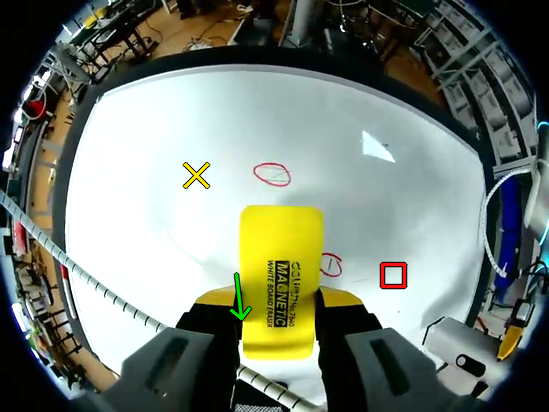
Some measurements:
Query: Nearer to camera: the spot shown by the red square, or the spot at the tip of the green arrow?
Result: The spot at the tip of the green arrow
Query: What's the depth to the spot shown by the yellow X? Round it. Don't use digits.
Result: Seven inches
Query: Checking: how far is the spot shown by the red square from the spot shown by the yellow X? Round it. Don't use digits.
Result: Ten inches
